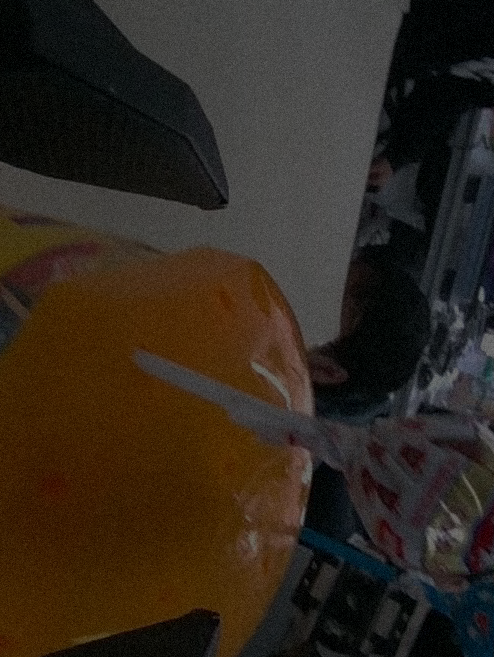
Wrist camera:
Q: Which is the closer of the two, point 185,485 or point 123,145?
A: Point 123,145
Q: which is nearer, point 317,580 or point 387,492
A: Point 387,492
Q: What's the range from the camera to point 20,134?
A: 7.1 cm
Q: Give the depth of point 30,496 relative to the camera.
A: 9.8 cm
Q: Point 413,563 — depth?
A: 10.5 cm
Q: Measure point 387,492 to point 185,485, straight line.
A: 3.8 cm
